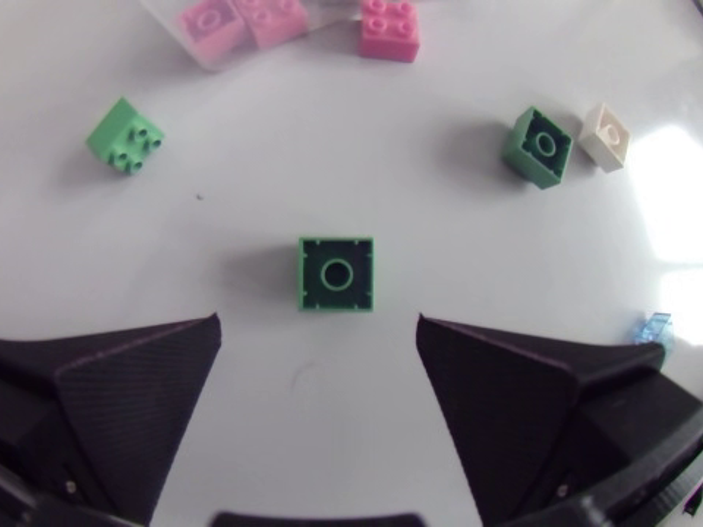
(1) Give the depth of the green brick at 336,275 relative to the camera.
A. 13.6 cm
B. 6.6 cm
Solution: A.
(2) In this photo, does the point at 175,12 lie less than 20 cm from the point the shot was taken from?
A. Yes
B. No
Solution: A.
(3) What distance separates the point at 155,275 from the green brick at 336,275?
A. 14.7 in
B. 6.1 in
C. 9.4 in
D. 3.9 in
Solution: D.
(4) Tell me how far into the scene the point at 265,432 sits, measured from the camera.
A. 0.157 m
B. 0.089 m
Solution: A.
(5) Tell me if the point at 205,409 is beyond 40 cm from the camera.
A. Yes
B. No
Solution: B.
